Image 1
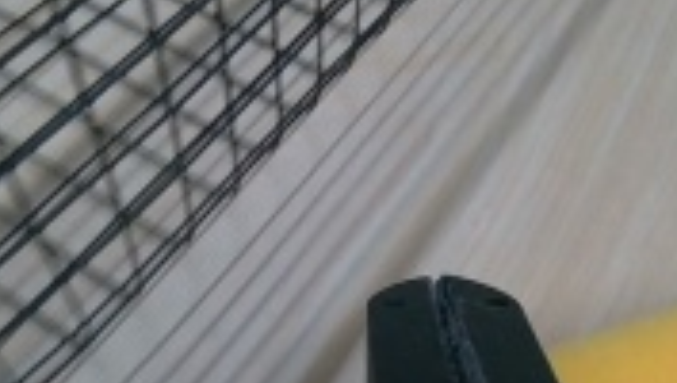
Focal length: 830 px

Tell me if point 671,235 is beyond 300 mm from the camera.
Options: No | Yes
No
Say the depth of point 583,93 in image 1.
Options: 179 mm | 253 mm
179 mm
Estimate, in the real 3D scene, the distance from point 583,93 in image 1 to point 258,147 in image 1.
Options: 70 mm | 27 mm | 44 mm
70 mm
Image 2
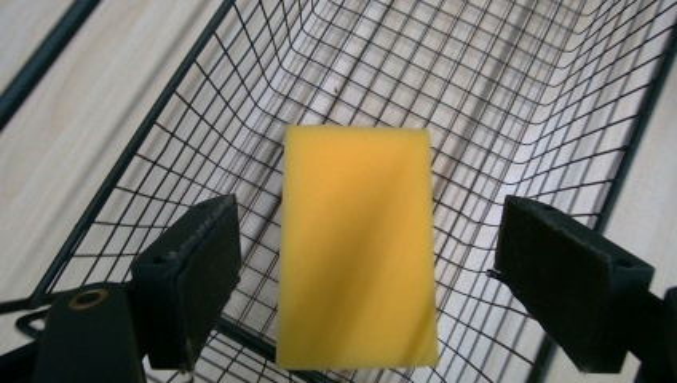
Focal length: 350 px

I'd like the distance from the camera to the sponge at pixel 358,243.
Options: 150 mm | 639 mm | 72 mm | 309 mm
150 mm
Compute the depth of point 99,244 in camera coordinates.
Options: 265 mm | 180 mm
180 mm
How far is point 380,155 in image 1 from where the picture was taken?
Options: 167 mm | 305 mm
167 mm
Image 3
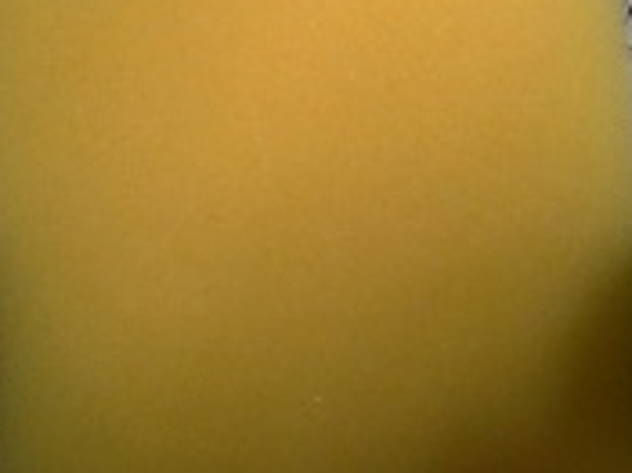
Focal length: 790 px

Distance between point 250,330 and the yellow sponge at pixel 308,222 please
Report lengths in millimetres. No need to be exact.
12 mm
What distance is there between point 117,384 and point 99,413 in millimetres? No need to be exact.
3 mm
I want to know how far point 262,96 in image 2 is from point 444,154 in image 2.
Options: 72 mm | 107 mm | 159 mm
107 mm
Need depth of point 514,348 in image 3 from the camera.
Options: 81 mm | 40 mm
81 mm
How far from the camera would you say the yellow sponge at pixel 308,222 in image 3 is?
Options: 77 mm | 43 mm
77 mm
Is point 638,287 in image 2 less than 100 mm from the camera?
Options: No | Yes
Yes
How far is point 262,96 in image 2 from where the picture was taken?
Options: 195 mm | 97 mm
195 mm
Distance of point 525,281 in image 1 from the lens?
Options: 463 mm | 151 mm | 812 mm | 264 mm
151 mm
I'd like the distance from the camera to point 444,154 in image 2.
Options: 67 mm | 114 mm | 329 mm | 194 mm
194 mm
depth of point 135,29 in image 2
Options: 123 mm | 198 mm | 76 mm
198 mm
